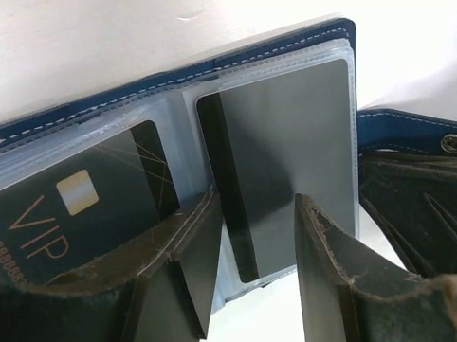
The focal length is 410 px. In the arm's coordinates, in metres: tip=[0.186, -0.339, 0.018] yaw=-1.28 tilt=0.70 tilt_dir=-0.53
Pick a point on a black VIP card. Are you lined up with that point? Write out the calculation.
Black VIP card: at (63, 207)
Spot straight below the gripper: (250, 197)
Gap right in the picture ≈ -0.061 m
Gap up in the picture ≈ 0.016 m (measured in the arm's xy plane; from this camera angle, the point appears below the landing spot)
Picture right, in the arm's axes = (cos(yaw), sin(yaw)) = (cos(-1.28), sin(-1.28)) = (0.287, -0.958)
Picture up, in the arm's axes = (-sin(yaw), cos(yaw)) = (0.958, 0.287)
Move = gap right × picture right + gap up × picture up = -0.061 × (0.287, -0.958) + 0.016 × (0.958, 0.287) = (-0.002, 0.063) m
Target = tip + move = (0.186, -0.339) + (-0.002, 0.063) = (0.184, -0.276) m
Length of the move = √((-0.002)² + 0.063²) = 0.063 m
Lined up (within 0.02 m)? 0.063 ≥ 0.02, so no
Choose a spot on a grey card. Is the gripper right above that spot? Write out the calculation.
Grey card: at (290, 145)
Spot straight below the gripper: (250, 197)
Gap right in the picture ≈ 0.016 m
Gap up in the picture ≈ 0.017 m
Picture right, in the arm's axes = (cos(yaw), sin(yaw)) = (cos(-1.28), sin(-1.28)) = (0.287, -0.958)
Picture up, in the arm's axes = (-sin(yaw), cos(yaw)) = (0.958, 0.287)
Move = gap right × picture right + gap up × picture up = 0.016 × (0.287, -0.958) + 0.017 × (0.958, 0.287) = (0.021, -0.010) m
Target = tip + move = (0.186, -0.339) + (0.021, -0.010) = (0.207, -0.349) m
Length of the move = √(0.021² + (-0.010)²) = 0.023 m
Lined up (within 0.02 m)? 0.023 ≥ 0.02, so no
